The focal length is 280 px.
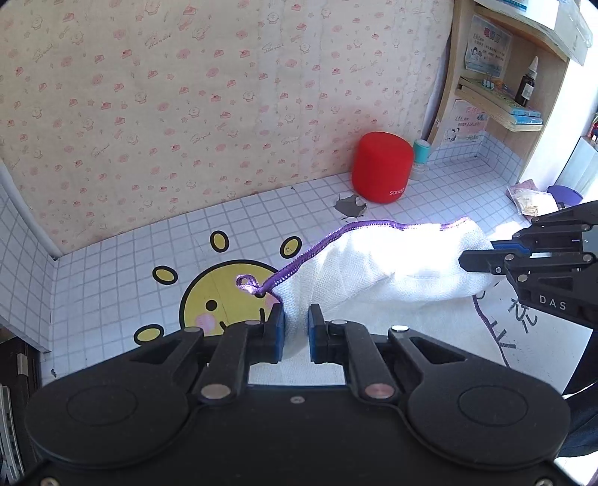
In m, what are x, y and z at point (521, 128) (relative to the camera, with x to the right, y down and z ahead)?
(0.330, -0.170, 0.279)

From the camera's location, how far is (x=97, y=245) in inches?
11.59

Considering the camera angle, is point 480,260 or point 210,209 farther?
point 210,209

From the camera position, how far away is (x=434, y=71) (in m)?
0.31

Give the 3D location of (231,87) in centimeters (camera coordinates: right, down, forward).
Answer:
(-6.5, -15.7, 24.1)

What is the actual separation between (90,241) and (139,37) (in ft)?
0.85

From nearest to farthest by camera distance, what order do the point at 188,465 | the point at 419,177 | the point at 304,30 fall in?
the point at 188,465, the point at 304,30, the point at 419,177

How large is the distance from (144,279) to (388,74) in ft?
1.26

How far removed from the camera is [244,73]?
0.23 m

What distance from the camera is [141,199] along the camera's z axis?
0.29 m

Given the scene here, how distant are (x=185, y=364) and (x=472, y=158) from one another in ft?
2.01

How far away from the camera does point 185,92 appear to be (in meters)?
0.22

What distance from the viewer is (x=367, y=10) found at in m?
0.22

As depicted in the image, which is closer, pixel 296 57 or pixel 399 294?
pixel 399 294

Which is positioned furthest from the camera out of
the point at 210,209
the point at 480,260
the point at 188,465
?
the point at 210,209

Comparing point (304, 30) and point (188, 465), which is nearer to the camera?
point (188, 465)

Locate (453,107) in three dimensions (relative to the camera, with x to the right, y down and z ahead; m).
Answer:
(0.254, -0.222, 0.359)

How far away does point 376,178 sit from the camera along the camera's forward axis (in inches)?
13.20

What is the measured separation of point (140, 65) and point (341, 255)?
234mm

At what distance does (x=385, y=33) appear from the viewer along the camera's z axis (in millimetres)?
247

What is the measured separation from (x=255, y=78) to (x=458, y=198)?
1.139ft

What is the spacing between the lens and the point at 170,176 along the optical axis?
292 mm

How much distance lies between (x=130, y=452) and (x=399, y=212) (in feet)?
1.23
